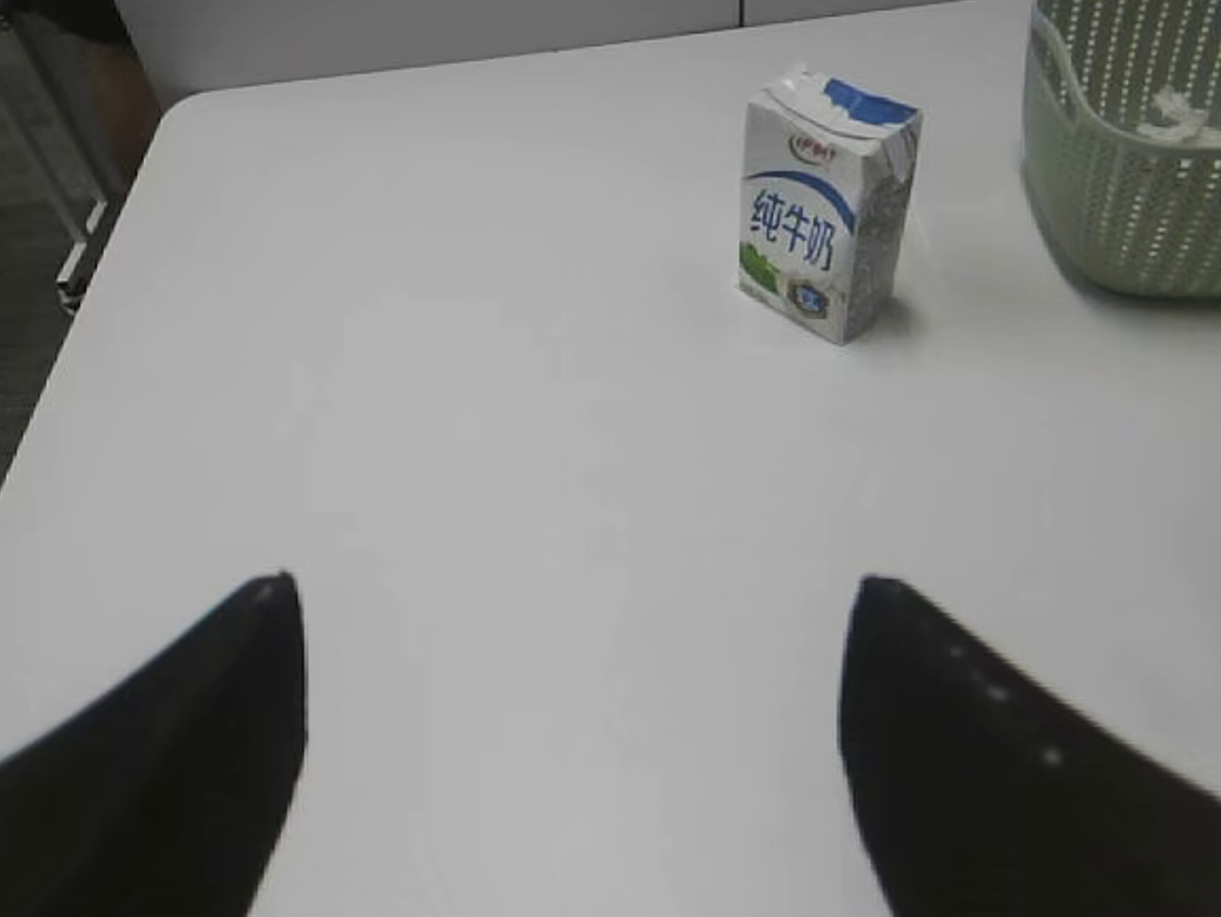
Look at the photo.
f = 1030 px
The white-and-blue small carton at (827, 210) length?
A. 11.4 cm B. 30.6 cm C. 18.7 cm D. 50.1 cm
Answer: A. 11.4 cm
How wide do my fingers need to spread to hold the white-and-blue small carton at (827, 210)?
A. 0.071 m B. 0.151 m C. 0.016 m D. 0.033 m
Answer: A. 0.071 m
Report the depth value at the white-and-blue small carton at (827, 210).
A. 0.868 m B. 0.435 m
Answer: B. 0.435 m
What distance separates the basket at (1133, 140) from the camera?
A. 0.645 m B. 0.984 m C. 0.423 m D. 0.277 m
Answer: C. 0.423 m
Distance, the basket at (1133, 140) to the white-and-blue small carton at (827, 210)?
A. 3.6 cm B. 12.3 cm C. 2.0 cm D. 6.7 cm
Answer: B. 12.3 cm
